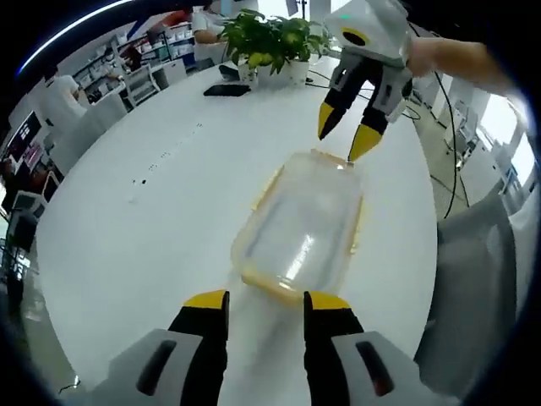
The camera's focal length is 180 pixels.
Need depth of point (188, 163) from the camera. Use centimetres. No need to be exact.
Its depth is about 33 cm.
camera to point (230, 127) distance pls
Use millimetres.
392 mm or so.
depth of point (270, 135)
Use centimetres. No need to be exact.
37 cm or so.
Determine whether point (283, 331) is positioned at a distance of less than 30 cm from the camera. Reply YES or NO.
YES
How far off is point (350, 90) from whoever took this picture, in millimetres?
Its depth is about 163 mm.
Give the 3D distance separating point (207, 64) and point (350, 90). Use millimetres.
Around 1396 mm.
